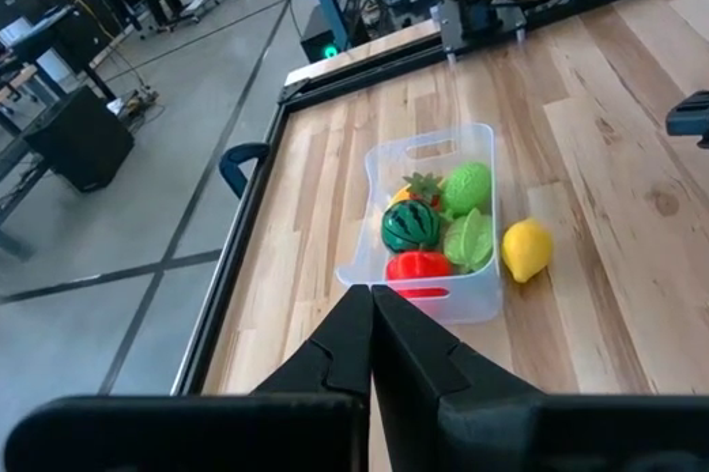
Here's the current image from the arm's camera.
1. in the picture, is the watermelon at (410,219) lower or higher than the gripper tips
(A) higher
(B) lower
(A) higher
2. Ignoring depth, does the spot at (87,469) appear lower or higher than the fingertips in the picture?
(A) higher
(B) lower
(B) lower
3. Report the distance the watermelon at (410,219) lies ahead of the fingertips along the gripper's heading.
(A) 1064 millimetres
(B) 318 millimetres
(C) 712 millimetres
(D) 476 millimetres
(B) 318 millimetres
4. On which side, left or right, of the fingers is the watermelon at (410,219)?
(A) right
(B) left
(A) right
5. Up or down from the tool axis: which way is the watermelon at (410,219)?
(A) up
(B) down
(B) down
